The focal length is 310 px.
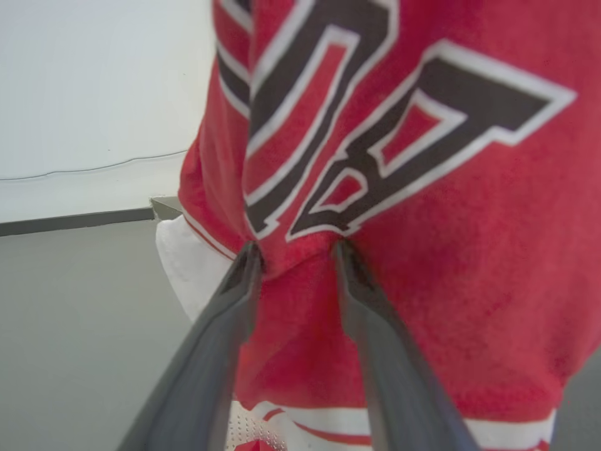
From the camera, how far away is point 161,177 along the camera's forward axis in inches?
38.12

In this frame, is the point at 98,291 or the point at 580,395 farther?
the point at 98,291

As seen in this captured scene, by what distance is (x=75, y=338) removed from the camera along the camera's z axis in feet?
2.052

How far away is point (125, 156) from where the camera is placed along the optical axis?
35.44 inches

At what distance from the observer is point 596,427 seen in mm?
345

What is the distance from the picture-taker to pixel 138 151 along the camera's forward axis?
0.900 meters

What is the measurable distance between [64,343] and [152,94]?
65.4 centimetres

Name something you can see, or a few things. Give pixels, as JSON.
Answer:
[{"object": "jersey", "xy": [450, 219]}]

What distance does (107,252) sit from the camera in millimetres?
855

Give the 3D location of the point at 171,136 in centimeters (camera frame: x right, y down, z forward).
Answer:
(-38.8, -26.7, 89.8)

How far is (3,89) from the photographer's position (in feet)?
2.353

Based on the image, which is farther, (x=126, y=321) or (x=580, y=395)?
(x=126, y=321)

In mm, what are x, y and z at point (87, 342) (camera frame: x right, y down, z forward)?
(-453, 250, 624)

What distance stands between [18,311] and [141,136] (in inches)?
21.35

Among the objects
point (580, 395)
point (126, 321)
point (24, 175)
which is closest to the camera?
point (580, 395)

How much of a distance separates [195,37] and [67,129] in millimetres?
443

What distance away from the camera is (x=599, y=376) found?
39.1cm

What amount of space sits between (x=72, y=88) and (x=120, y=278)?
0.518m
